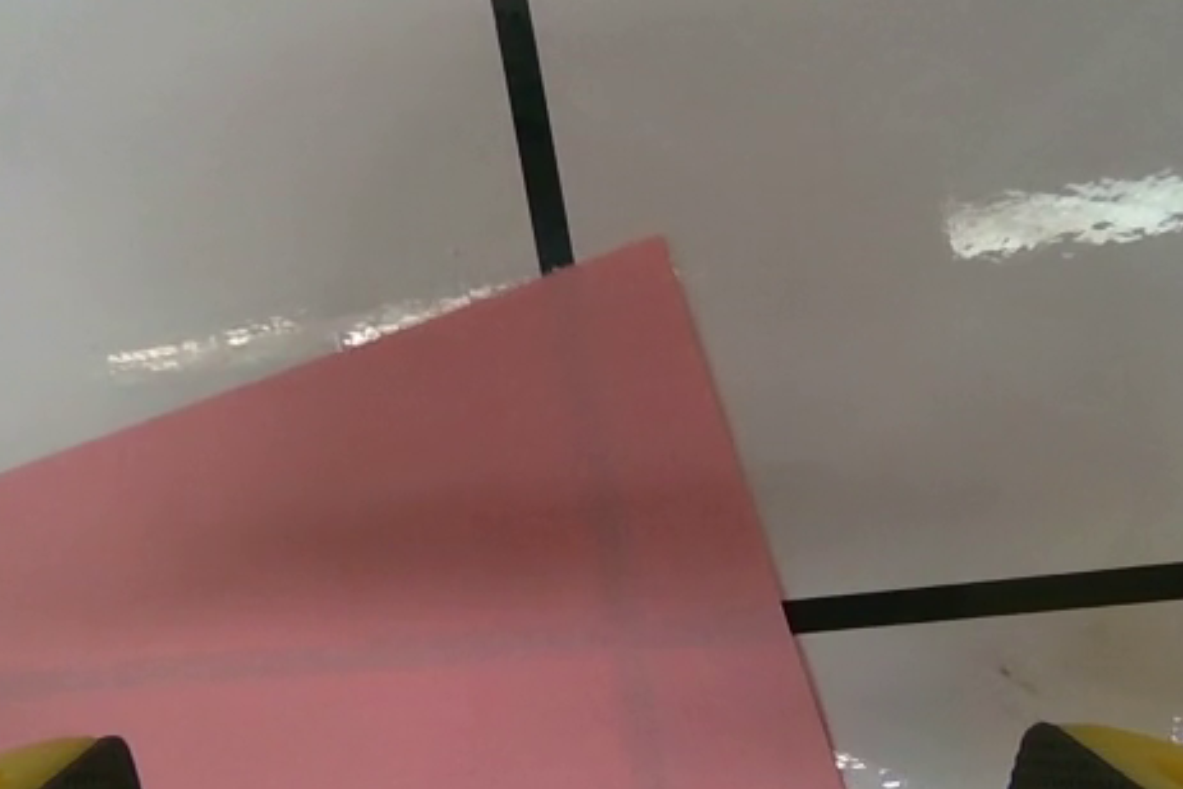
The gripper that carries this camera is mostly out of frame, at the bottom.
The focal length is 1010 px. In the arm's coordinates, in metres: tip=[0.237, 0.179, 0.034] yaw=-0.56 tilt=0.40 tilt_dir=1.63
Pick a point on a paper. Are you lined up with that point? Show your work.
Paper: pixel (374, 657)
Spot straight below the gripper: (623, 676)
Gap right in the image ≈ -0.032 m
Gap up in the image ≈ 0.000 m
Image right, in the arm's axes = (cos(yaw), sin(yaw)) = (cos(-0.56), sin(-0.56)) = (0.847, -0.531)
Image up, in the arm's axes = (-sin(yaw), cos(yaw)) = (0.531, 0.847)
Move = gap right * image right + gap up * image up = -0.032 * (0.847, -0.531) + 0.000 * (0.531, 0.847) = (-0.027, 0.017) m
New position = tip + move = (0.237, 0.179) + (-0.027, 0.017) = (0.210, 0.196) m
Length of the move = sqrt((-0.027)^2 + 0.017^2) = 0.032 m
Lined up (within 0.02 m)? 0.032 >= 0.02, so no
